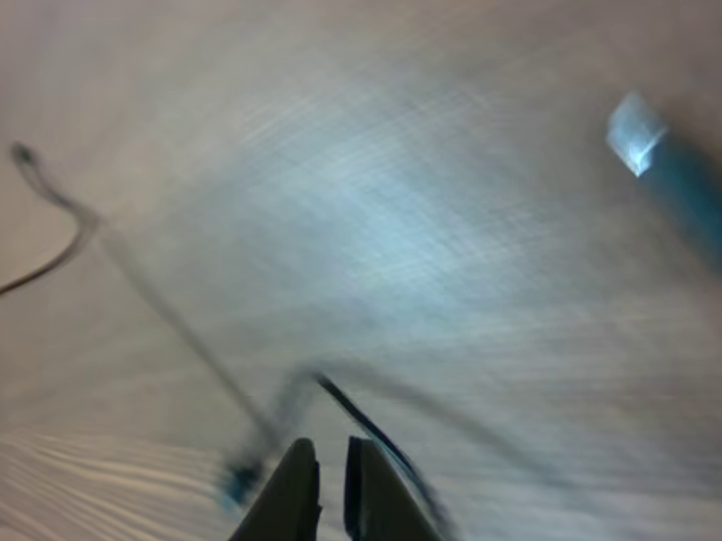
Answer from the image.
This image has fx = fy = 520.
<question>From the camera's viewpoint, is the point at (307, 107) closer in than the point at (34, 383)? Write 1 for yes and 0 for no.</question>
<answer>1</answer>
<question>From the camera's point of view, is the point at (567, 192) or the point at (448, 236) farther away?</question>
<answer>the point at (448, 236)</answer>
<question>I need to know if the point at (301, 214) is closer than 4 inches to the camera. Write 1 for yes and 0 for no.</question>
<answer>0</answer>
